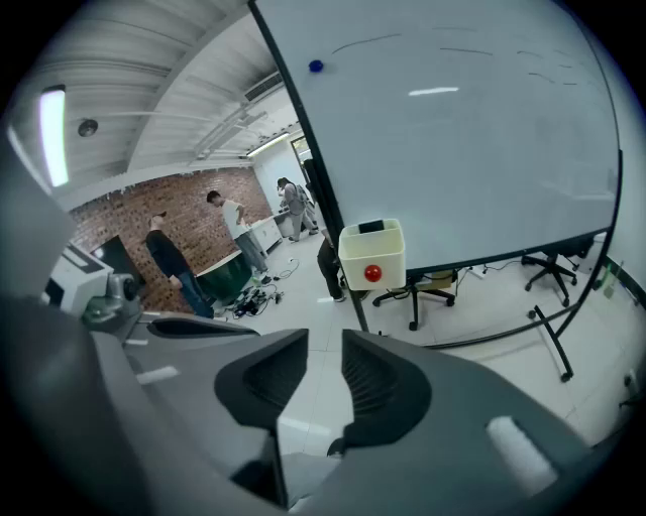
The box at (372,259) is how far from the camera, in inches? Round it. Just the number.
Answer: 10
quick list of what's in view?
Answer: A whiteboard, a pale bin with a red round spot on it, wheeled chair bases, several people, a brick wall, cables on the floor, ceiling lights and the dark gripper jaws.
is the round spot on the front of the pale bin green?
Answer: No, the round spot on the bin is red.
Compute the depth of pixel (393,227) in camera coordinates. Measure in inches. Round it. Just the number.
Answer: 12
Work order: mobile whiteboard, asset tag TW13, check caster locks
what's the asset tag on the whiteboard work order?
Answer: The asset tag is TW13.
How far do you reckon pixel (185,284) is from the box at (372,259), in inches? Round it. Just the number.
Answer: 88
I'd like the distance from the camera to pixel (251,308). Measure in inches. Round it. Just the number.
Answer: 71
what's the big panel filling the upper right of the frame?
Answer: a whiteboard
